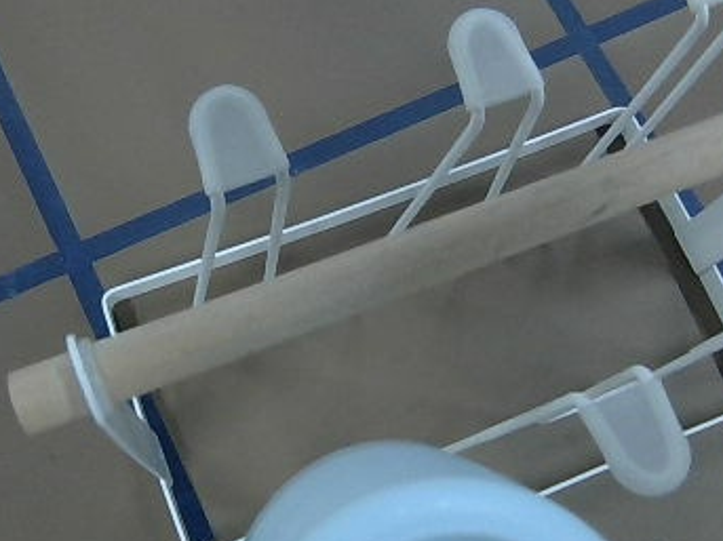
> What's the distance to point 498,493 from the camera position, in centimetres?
About 13.7 cm
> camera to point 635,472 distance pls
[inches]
About 8.6 in
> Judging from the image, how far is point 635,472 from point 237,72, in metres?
About 0.259 m
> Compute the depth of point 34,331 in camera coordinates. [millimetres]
About 375 mm
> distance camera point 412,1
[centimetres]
About 43.0 cm
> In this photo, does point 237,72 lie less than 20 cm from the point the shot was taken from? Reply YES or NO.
NO
